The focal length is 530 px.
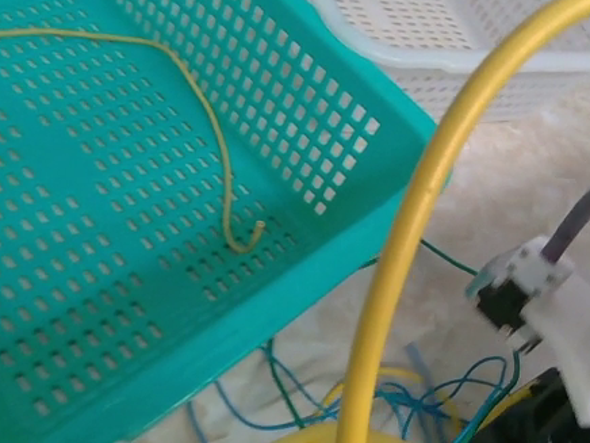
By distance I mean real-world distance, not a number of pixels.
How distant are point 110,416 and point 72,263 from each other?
0.151 metres

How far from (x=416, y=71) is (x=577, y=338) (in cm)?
17.8

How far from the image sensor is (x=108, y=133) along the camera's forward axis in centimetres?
35.0

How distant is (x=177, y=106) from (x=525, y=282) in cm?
25.5

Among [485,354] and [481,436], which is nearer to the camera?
[481,436]

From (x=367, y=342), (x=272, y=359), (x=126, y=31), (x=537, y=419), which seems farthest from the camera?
(x=126, y=31)

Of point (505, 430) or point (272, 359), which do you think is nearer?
point (505, 430)

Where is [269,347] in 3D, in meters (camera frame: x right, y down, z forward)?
(-0.014, 0.070, 0.295)

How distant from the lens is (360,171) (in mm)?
297

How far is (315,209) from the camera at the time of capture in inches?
13.13

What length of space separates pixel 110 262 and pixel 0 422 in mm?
95

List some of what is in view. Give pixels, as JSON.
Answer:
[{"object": "thin yellow wire", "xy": [228, 180]}]

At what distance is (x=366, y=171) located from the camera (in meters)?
0.293

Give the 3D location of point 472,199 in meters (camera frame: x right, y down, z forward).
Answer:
(0.135, -0.016, 0.395)

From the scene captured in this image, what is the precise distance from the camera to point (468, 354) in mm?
322

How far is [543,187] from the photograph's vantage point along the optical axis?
42.1cm

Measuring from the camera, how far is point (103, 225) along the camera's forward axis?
0.312 metres

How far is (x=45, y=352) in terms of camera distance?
0.877 feet
